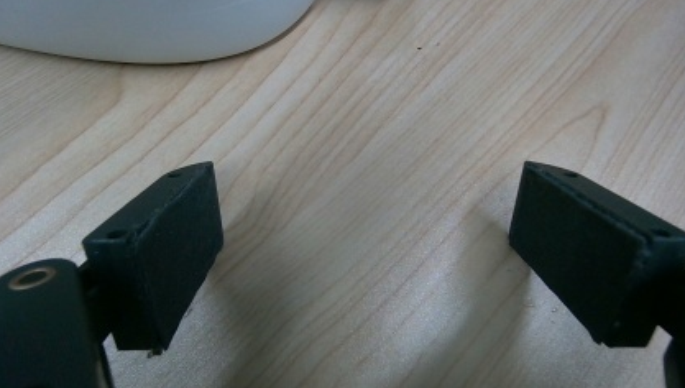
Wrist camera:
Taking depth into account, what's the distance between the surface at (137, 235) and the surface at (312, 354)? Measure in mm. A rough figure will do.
51 millimeters.
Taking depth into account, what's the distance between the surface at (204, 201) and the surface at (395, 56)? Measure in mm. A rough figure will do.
85 millimeters.
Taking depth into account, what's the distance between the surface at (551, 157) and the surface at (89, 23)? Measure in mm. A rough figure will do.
154 millimeters.
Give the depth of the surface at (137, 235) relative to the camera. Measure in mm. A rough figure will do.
61 millimeters.
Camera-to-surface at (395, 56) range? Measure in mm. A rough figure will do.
128 millimeters.
